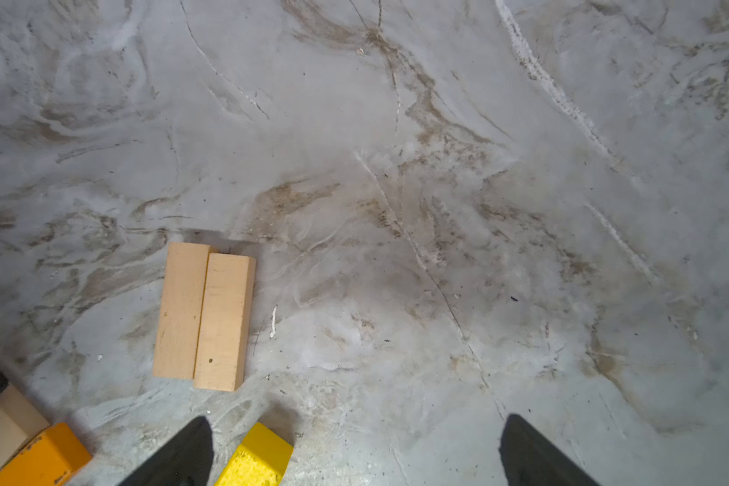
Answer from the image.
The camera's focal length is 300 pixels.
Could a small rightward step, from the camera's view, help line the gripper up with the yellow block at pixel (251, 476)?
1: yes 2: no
2: no
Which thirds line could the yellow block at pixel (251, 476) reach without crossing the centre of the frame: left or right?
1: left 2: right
1: left
